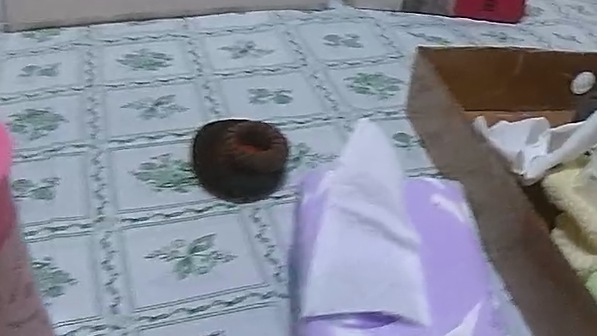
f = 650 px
Question: will need to grip the dark hair scrunchie at (241,158), how wide is it
Measure in millimetres.
Answer: 70 mm

Question: From where this photo was taken, how far away is the green-patterned tablecloth at (83,79) in millimetres?
Answer: 507 mm

Question: If you measured from the camera, would the purple tissue pack at (401,287) or the dark hair scrunchie at (241,158) be closer?
Answer: the purple tissue pack

